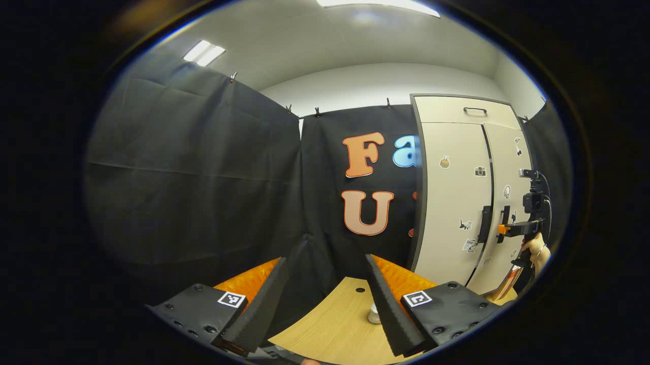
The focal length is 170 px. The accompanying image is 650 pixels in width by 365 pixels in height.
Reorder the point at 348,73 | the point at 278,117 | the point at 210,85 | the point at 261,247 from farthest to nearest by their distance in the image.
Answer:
the point at 348,73, the point at 278,117, the point at 261,247, the point at 210,85

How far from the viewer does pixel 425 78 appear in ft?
4.345

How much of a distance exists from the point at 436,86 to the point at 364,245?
215.7 centimetres

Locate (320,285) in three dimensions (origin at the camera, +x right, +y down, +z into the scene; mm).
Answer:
(-35, 925, 1084)

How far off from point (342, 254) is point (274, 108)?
125.8cm

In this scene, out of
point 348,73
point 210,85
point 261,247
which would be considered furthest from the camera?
point 348,73

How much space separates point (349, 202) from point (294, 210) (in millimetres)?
374

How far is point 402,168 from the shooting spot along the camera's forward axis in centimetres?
92.8

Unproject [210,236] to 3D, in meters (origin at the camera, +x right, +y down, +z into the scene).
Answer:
(-0.446, 0.230, 0.492)

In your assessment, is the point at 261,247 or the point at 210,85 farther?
the point at 261,247

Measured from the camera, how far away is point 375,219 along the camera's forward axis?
988mm

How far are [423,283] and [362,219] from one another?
97.8 cm

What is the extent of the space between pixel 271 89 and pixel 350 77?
57.57 inches

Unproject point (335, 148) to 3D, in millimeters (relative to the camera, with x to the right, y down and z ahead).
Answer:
(83, -295, 1140)

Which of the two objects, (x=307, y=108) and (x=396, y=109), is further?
(x=307, y=108)

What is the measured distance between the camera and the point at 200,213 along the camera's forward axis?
1.545 feet

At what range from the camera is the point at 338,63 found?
72.23 inches

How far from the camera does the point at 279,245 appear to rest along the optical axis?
873mm

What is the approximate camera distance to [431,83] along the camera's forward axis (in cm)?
129.5

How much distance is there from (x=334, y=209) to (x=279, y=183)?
1.445 feet

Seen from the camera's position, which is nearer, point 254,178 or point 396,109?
point 254,178

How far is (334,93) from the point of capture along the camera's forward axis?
73.57 inches

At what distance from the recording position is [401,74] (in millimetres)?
1479
